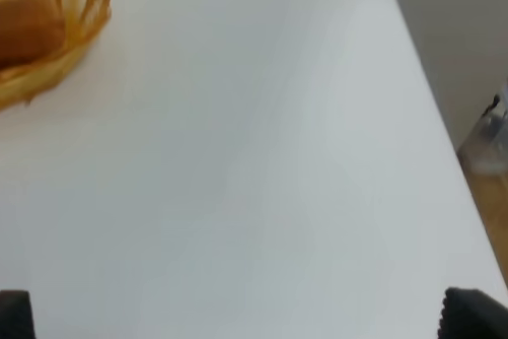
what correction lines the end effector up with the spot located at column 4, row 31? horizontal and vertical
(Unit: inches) 5.4 inches left and 0.3 inches up, then it's aligned.
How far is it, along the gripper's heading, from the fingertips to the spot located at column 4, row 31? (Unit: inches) Approx. 12.2 inches.
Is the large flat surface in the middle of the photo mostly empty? Yes, it is.
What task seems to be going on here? The gripper is held over a mostly empty white surface, perhaps about to pick up or place something, but the exact task isn't clear.
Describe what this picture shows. A blurry view of a mostly bare white surface, with part of a yellowish basket-like container holding something brown at the top left, dark gripper tips at the lower corners, and a clear or greyish object beyond the surface on the right.
